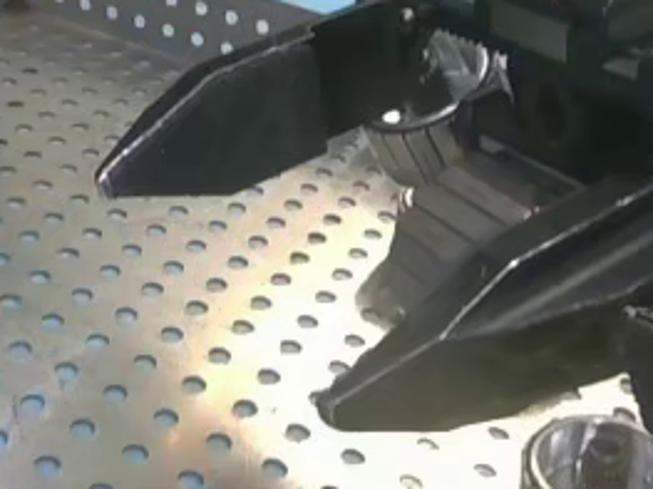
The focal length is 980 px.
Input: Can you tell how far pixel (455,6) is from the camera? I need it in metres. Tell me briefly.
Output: Around 0.190 m.
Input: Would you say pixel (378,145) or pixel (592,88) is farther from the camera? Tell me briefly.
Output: Pixel (378,145) is the more distant one.
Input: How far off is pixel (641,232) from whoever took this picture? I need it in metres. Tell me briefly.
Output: Roughly 0.152 m from the viewpoint.
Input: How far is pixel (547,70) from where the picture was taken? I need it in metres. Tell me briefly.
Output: It's roughly 0.180 m from the lens.
